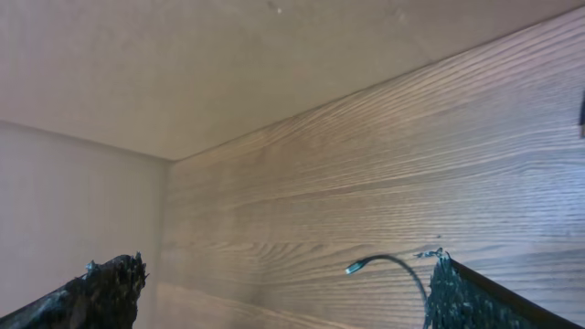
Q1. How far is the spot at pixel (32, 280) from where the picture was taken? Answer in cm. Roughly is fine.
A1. ~73 centimetres.

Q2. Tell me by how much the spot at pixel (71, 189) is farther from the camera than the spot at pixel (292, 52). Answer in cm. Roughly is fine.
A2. ~38 centimetres.

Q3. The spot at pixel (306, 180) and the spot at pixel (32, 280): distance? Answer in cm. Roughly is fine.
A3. ~74 centimetres.

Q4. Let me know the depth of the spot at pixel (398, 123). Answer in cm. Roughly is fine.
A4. ~45 centimetres.

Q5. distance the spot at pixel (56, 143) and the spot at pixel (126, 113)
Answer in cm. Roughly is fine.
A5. ~31 centimetres.

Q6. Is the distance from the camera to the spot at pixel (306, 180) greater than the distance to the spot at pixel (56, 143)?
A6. No.

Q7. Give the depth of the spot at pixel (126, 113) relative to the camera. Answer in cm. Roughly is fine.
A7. ~64 centimetres.

